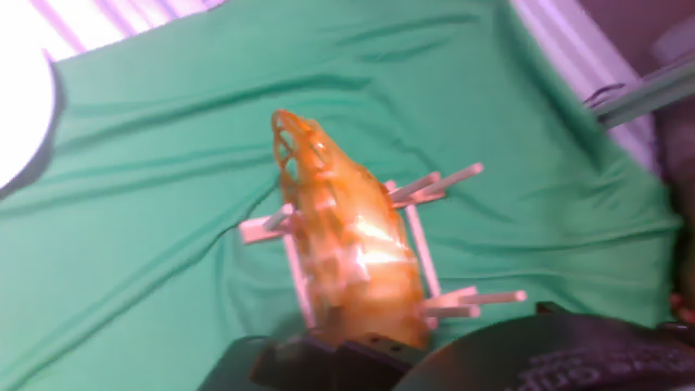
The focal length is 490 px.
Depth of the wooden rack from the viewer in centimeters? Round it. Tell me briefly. The camera is separated from the wooden rack by 48 cm.
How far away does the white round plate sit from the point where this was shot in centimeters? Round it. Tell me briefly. The white round plate is at a depth of 40 cm.
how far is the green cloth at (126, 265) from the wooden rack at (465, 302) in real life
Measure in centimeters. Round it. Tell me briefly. Straight-line distance, the wooden rack at (465, 302) to the green cloth at (126, 265): 31 cm.
